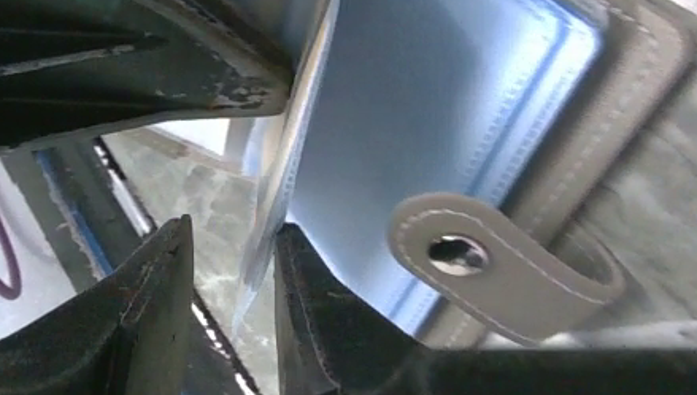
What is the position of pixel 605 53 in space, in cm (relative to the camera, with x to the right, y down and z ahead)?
(4.1, -2.3, 11.5)

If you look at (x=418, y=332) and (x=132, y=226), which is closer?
(x=418, y=332)

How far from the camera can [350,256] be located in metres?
0.171

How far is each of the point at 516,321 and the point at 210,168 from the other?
12.8 cm

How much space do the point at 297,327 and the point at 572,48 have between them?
0.208ft

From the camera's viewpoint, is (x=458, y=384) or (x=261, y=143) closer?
(x=458, y=384)

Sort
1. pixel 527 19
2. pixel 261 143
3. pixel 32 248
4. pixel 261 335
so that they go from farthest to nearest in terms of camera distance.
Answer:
pixel 32 248
pixel 261 335
pixel 261 143
pixel 527 19

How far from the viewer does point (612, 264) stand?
133 millimetres

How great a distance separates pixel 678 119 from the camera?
0.381 ft

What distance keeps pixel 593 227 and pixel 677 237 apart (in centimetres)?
1.5

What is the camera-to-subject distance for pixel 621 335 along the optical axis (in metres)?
0.138

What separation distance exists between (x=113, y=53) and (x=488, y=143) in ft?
0.259

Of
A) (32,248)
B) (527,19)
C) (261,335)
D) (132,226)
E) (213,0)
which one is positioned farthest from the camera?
(32,248)

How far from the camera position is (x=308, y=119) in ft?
0.529

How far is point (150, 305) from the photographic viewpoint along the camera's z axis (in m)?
0.095

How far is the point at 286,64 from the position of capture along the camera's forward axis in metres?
0.161

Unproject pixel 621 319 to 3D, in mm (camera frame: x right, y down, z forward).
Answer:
(50, 22, 137)

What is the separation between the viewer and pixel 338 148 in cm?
16.1

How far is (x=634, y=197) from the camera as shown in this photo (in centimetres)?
12.6

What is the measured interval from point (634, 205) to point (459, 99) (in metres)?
0.035

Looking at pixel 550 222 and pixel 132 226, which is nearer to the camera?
pixel 550 222

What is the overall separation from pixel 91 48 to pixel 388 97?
0.209 feet

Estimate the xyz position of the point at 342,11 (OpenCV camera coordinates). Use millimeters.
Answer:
(-2, -40, 147)
